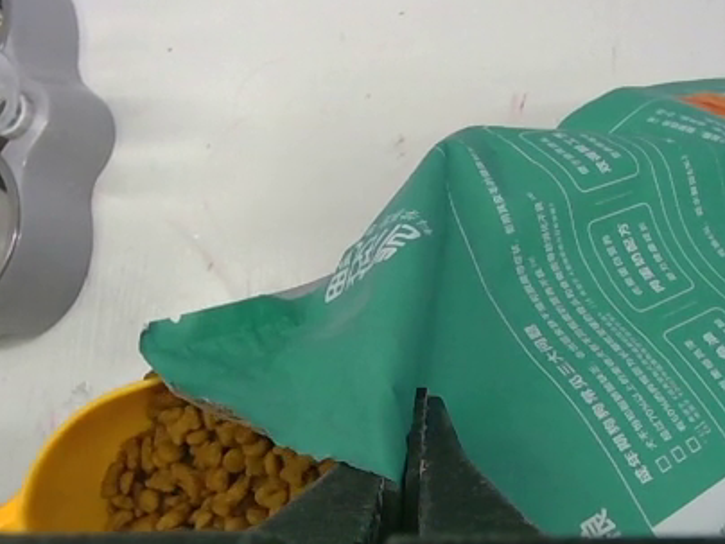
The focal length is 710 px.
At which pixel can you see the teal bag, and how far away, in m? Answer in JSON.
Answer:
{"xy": [654, 336], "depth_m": 0.186}

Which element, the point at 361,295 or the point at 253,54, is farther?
the point at 253,54

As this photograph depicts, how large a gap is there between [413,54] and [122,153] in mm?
227

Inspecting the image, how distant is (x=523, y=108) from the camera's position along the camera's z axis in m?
0.463

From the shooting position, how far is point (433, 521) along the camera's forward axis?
0.266 ft

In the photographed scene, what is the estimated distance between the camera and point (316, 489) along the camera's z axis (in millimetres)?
97

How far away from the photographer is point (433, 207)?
175 millimetres

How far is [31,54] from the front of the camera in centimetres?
54.1

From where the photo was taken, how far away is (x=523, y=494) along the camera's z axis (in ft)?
0.514

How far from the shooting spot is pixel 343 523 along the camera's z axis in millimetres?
83

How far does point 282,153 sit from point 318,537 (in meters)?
0.448

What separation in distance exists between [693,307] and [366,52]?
0.363 m

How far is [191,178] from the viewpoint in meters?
0.527

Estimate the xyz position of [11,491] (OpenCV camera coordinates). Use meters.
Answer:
(-0.250, 0.157, 0.521)

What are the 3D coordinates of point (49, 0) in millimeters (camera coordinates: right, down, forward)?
(-234, -203, 572)

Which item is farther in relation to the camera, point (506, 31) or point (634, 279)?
point (506, 31)

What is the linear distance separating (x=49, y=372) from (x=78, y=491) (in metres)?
0.376

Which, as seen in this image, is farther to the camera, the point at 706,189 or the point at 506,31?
the point at 506,31
